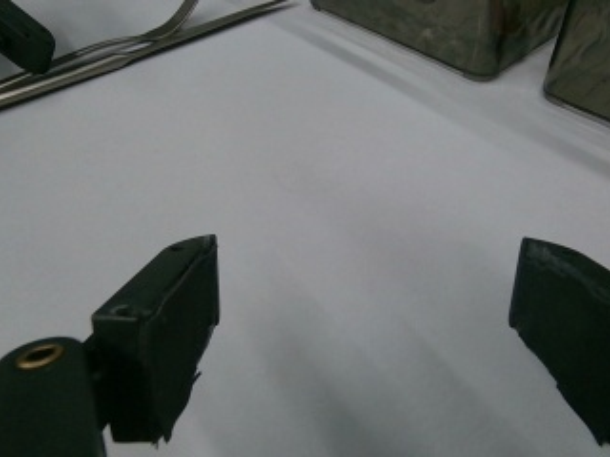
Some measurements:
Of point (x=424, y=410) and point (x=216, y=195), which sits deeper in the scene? Point (x=216, y=195) is farther.
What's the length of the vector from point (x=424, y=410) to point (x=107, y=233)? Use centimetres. Approximately 14.3 cm.
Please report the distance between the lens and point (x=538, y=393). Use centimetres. Maybe 11.2 cm.
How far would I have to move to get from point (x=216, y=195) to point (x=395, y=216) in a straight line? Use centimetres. Close to 7.9 cm.
